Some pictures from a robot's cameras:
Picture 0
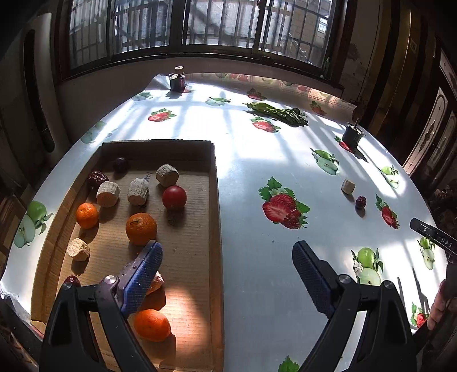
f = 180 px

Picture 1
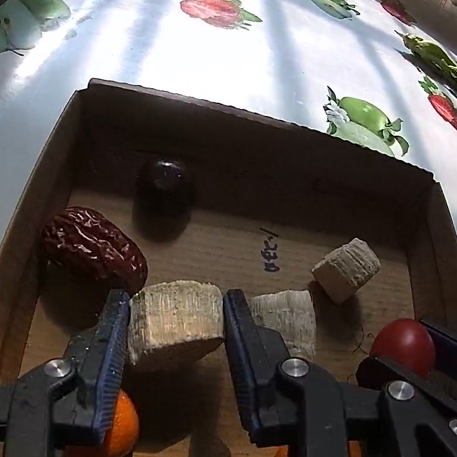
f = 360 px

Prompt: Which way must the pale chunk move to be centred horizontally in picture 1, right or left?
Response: Left.

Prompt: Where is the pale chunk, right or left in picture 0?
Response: Left.

